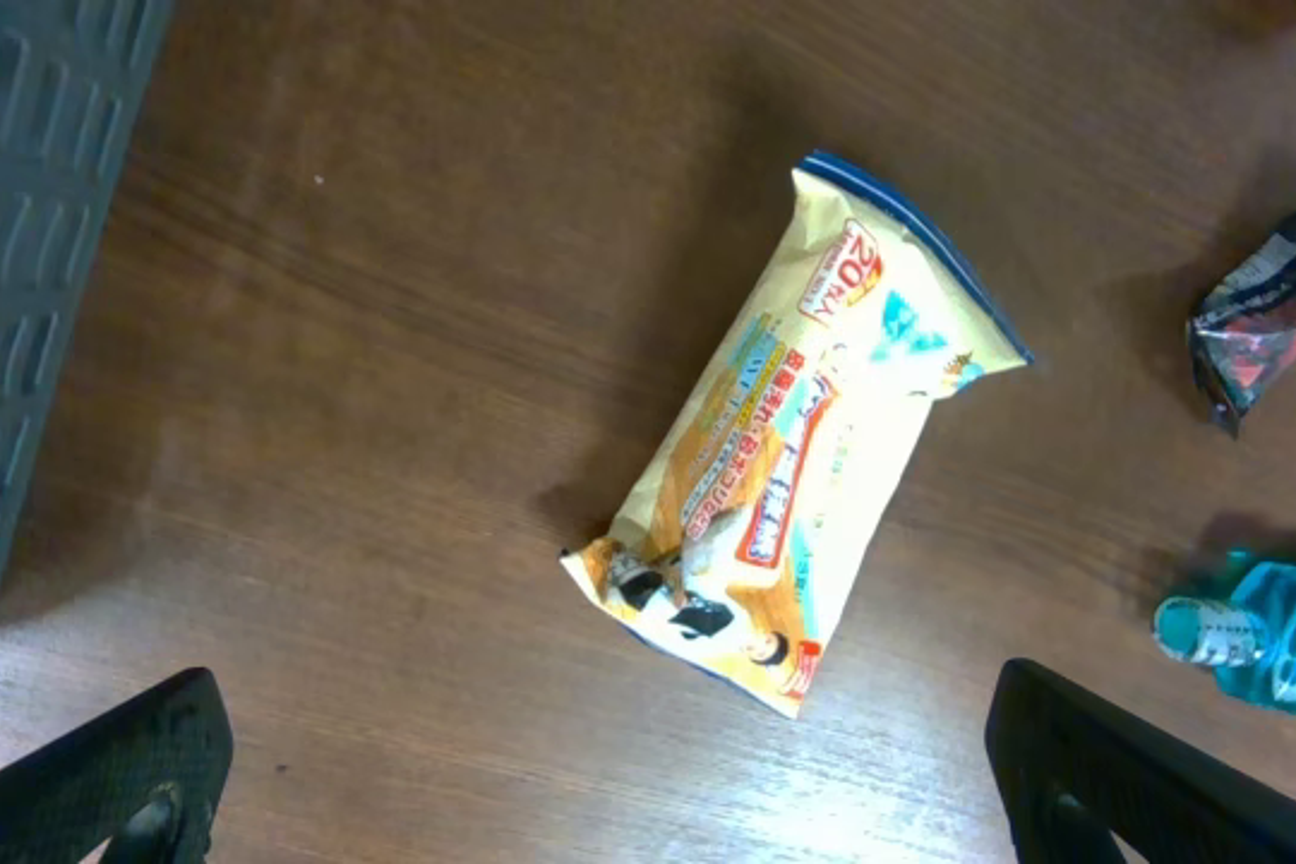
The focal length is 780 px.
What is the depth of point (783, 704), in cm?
34.4
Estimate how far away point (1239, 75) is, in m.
0.362
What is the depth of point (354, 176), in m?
0.306
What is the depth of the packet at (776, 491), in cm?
30.9
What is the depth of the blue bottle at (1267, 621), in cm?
37.9
